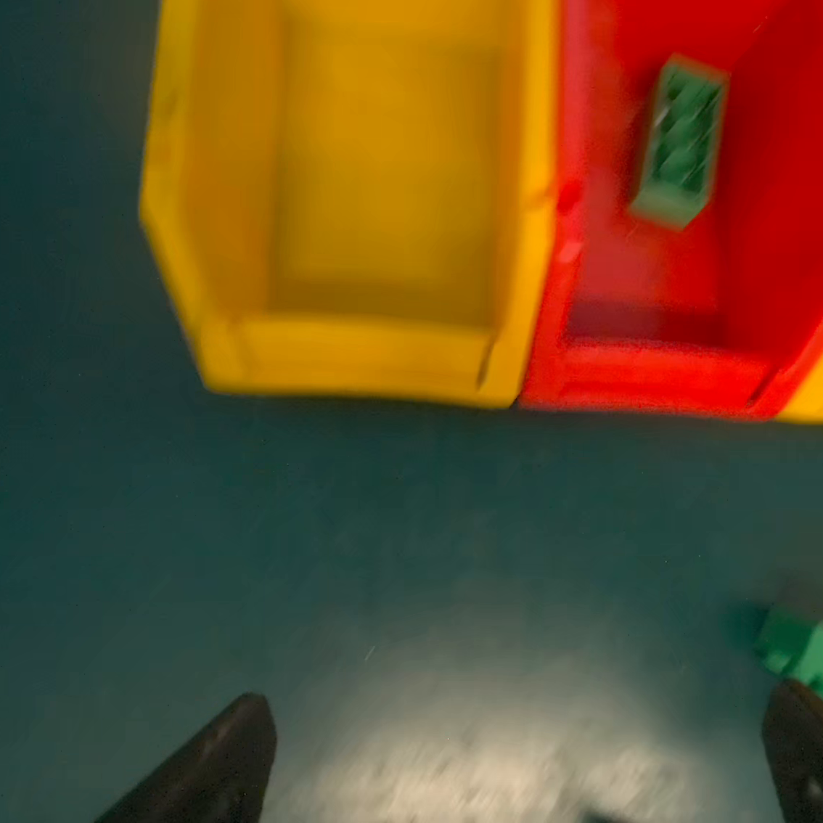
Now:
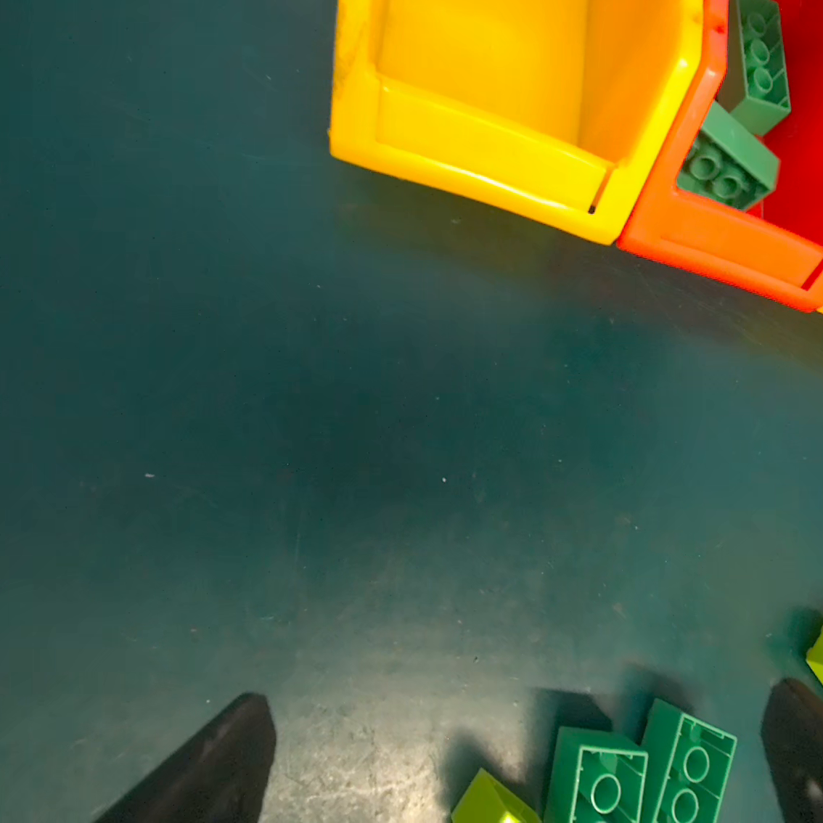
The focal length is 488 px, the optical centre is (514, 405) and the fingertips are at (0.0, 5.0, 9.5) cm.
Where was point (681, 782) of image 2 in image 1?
out of view
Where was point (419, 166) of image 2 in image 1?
[295, 382]
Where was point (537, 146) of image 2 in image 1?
[408, 337]
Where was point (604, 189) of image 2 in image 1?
[487, 362]
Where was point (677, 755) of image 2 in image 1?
out of view
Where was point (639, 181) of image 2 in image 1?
[522, 350]
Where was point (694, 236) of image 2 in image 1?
[601, 383]
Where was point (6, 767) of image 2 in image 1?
out of view
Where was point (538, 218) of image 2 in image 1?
[427, 399]
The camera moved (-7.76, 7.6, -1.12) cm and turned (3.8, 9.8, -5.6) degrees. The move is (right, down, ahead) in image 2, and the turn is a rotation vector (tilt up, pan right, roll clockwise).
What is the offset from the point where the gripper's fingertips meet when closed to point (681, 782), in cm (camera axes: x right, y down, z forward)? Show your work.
Match in image 1: out of view, so can't triangulate
Estimated depth ≈ 20.2 cm
Right of the camera ≈ 7.0 cm
Down from the camera ≈ 14.6 cm
Offset = (right, down, depth) - fingertips = (7.0, 14.6, 20.2) - (0.0, 5.0, 9.5) = (7.0, 9.6, 10.7) cm
Between the fingers? no
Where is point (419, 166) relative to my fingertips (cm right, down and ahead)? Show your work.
Match in image 1: (295, 382)
Lens distortion: small
Without the rotation = (295, 382) rotated by (-3.8, -9.8, 5.6) degrees = (188, 386)
Parallax in x = 188 - 419 = -231 px
Pixels from centre = 188 - 514 = -326 px
Depth = (focal length · move right - pixels from centre · move ahead) / parallax = (488 · (-7.76) - (-326) · (-1.12)) / (-231) = (-3786.88 - 365.12) / (-231) = -4152 / (-231) = 18.0 cm
Right of the camera ≈ -3.5 cm
Down from the camera ≈ -8.3 cm
Offset = (right, down, depth) - fingertips = (-3.5, -8.3, 18.0) - (0.0, 5.0, 9.5) = (-3.5, -13.3, 8.5) cm
Between the fingers? no
